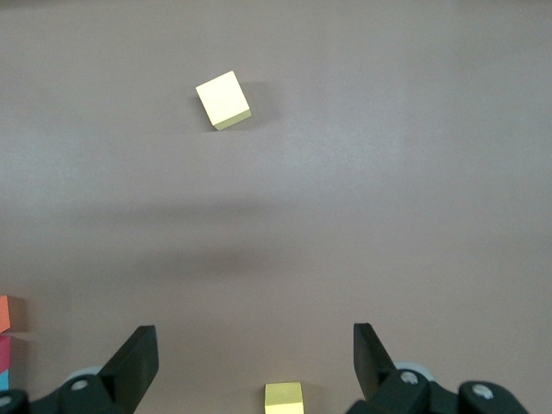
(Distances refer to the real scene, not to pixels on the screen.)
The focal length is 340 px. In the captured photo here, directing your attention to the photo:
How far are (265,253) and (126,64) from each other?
0.387 metres

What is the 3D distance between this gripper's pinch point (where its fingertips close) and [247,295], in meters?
0.427

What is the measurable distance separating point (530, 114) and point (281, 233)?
460mm

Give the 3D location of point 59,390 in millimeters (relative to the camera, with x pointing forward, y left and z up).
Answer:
(102, 67, -56)

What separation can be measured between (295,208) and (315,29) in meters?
0.292

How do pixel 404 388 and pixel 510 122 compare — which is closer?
pixel 404 388

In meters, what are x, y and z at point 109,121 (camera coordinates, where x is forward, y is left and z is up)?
(0.550, 0.280, 0.145)

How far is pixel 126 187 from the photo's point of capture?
22.07 inches

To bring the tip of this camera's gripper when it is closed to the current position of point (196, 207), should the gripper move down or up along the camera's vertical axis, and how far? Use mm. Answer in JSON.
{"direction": "up", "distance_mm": 61}

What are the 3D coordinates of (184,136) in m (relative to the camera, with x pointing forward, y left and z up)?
(0.553, 0.156, 0.119)

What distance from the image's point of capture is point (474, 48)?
0.540 metres

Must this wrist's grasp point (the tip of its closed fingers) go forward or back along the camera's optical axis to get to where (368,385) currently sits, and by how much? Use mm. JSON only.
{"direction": "back", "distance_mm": 40}

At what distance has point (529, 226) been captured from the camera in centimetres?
56.9

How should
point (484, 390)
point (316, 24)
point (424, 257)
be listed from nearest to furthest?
point (484, 390) < point (316, 24) < point (424, 257)

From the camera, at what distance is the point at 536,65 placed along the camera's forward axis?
54.3cm

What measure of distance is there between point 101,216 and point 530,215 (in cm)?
73.3

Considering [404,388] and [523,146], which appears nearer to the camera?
[404,388]

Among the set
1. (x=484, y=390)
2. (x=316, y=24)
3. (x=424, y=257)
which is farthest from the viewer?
(x=424, y=257)

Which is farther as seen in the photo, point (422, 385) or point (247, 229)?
point (247, 229)

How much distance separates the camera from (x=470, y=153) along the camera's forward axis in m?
0.557

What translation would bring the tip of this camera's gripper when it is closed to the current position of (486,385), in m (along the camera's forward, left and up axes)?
(-0.067, -0.072, 0.008)

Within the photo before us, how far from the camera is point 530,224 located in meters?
0.569

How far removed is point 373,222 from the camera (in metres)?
0.568

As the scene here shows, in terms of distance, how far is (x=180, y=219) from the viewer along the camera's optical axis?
56.6cm

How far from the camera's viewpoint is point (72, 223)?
0.566m

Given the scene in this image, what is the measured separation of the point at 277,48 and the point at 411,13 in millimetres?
225

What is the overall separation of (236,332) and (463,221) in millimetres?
437
